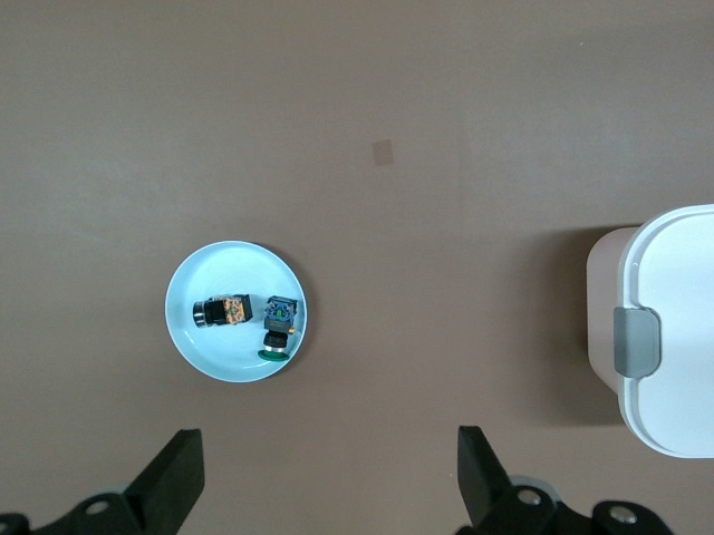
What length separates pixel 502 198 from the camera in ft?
1.760

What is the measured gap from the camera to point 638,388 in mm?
404

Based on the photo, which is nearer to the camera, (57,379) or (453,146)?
(453,146)

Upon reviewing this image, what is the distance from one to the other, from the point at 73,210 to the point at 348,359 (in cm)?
42.1

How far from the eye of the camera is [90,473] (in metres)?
0.617

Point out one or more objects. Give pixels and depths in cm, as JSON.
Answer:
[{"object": "switch", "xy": [221, 311], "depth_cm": 54.7}, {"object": "plate", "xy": [202, 348], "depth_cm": 58.3}]

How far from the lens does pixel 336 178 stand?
547mm

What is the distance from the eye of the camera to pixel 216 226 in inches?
22.25

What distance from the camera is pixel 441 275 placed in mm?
552

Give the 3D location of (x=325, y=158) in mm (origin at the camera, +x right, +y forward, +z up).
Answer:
(-45, 546, 143)

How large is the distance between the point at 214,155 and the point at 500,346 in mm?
442

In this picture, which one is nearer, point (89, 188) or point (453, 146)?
point (453, 146)

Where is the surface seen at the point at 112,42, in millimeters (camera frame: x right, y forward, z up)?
(-318, 549, 294)

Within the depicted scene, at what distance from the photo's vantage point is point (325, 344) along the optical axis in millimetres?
573

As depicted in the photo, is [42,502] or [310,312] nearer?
[310,312]

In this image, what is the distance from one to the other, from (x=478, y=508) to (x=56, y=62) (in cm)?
69.8

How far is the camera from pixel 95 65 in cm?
55.3

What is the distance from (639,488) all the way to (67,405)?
79.1cm
